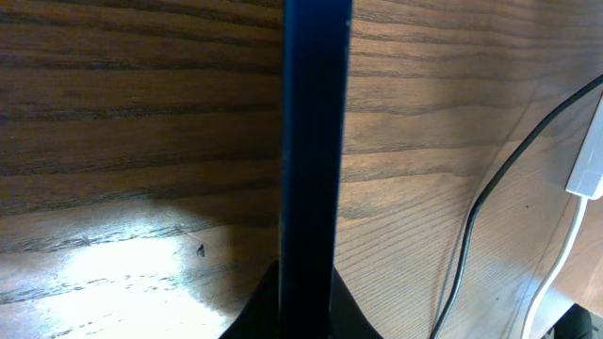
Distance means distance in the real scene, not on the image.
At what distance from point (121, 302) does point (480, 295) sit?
12.42 inches

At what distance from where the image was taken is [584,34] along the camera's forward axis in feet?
0.737

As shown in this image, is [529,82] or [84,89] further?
[529,82]

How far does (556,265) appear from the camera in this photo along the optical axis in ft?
1.211

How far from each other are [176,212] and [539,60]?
237 mm

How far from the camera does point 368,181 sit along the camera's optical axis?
0.145 m

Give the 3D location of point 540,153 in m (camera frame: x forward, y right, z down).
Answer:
(0.258, 0.201, -0.014)

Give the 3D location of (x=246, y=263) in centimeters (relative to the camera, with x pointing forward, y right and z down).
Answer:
(12.0, -2.3, 3.7)

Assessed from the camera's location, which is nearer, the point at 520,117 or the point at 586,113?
the point at 520,117

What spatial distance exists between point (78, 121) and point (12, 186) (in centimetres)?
2.1

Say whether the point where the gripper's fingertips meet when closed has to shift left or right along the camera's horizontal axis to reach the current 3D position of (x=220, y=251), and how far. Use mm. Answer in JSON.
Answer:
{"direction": "left", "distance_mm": 29}

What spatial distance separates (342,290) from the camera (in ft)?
0.240

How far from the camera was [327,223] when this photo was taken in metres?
0.059

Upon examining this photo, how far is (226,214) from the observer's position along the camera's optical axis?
108 millimetres

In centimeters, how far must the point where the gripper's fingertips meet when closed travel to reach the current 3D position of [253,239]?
3.0

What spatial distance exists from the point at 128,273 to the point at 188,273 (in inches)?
0.76

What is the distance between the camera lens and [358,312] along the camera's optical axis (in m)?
0.064

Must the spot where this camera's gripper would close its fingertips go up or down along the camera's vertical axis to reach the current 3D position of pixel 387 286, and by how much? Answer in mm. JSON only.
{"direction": "down", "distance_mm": 39}

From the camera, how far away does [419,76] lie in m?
0.140

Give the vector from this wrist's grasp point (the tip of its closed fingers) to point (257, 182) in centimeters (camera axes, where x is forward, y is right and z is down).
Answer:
(1.5, -1.6, -2.9)

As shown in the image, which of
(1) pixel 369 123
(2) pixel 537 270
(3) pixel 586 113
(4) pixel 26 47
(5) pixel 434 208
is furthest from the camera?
(2) pixel 537 270

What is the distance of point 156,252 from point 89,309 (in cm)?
2.5

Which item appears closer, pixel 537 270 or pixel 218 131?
pixel 218 131

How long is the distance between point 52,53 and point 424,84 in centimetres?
13.7

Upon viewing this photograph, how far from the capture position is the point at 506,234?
27.9 centimetres

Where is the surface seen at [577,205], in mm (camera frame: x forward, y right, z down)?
(377, 340, 45)

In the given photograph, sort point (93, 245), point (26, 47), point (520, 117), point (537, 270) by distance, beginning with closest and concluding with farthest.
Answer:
point (26, 47)
point (93, 245)
point (520, 117)
point (537, 270)
